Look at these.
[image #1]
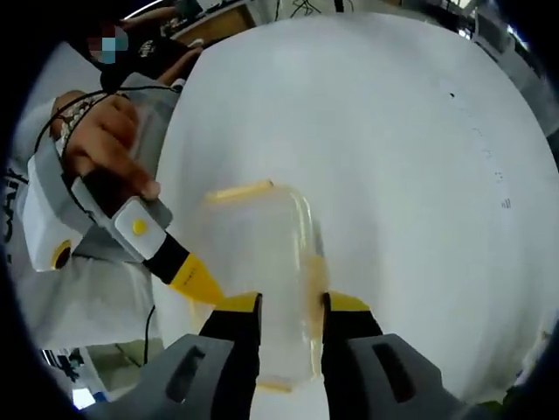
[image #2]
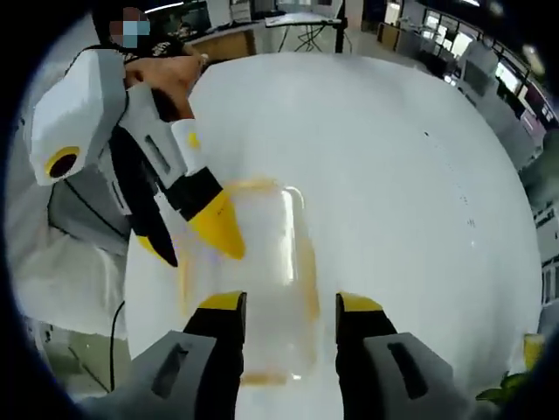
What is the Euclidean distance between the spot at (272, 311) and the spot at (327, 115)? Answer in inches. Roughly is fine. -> approx 13 inches
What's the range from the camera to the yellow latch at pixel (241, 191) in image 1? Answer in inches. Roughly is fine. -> 9 inches or so.
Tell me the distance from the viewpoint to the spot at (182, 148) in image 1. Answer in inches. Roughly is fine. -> Close to 12 inches.
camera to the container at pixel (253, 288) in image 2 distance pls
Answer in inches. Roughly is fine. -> That's 8 inches.
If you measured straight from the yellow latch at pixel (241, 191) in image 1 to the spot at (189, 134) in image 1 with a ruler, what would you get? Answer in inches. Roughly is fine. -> Just about 7 inches.
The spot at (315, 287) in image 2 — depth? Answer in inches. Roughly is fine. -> 8 inches.
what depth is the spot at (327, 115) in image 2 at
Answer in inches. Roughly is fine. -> The camera is 12 inches from the spot at (327, 115) in image 2.
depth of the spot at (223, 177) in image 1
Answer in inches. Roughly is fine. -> 10 inches, roughly.
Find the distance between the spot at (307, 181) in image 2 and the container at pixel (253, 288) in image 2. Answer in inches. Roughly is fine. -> ~6 inches
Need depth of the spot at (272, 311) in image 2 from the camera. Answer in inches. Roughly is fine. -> Around 7 inches.
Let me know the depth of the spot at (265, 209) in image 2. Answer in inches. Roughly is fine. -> I'd say 9 inches.
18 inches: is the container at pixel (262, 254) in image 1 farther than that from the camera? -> No
